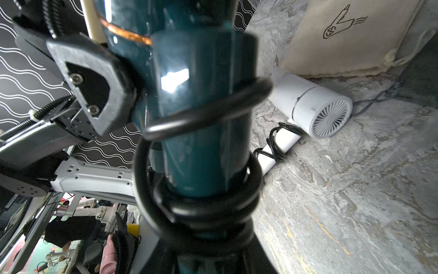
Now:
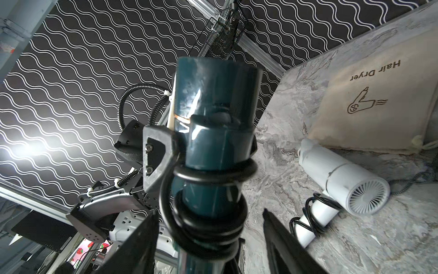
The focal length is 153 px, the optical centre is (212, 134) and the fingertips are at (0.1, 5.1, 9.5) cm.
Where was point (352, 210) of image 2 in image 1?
[314, 133]
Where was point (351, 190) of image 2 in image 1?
[317, 111]
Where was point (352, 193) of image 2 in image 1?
[318, 115]
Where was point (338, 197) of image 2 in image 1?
[302, 123]
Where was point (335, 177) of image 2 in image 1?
[304, 100]
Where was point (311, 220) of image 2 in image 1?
[273, 148]
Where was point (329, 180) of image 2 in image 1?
[296, 106]
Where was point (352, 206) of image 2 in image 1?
[315, 128]
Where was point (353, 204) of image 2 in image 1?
[316, 126]
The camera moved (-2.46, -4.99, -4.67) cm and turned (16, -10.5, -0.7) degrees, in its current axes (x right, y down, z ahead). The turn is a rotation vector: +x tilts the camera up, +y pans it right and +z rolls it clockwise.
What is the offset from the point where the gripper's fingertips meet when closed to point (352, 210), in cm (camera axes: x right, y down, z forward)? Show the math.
Match in image 1: (314, 133)
Lens distortion: small, but non-square pixels can throw off triangulation
Estimated depth ≈ 23.7 cm
Right of the camera ≈ 21.9 cm
Down from the camera ≈ 11.1 cm
Offset = (right, down, depth) − fingertips = (21.9, 11.1, 23.7) − (0.1, 5.1, 9.5) = (21.8, 6.0, 14.2) cm
Between the fingers? no
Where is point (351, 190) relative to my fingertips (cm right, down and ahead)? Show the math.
Match in image 1: (317, 111)
Lens distortion: small, but non-square pixels can throw off triangulation
Estimated depth ≈ 22.9 cm
Right of the camera ≈ 20.9 cm
Down from the camera ≈ 7.9 cm
Offset = (right, down, depth) − fingertips = (20.9, 7.9, 22.9) − (0.1, 5.1, 9.5) = (20.8, 2.8, 13.4) cm
Between the fingers? no
